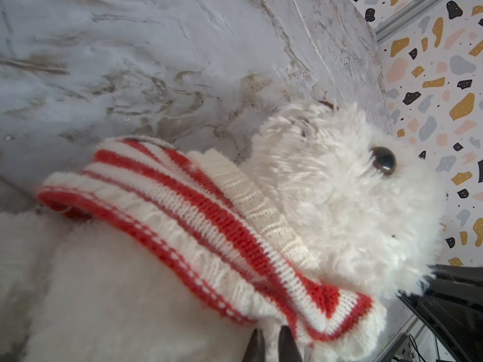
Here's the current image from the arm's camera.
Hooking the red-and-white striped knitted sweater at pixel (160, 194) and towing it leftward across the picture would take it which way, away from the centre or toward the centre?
Away from the centre.
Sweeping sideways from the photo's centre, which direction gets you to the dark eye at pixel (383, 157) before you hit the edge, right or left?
Right.
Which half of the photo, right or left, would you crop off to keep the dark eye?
Left.
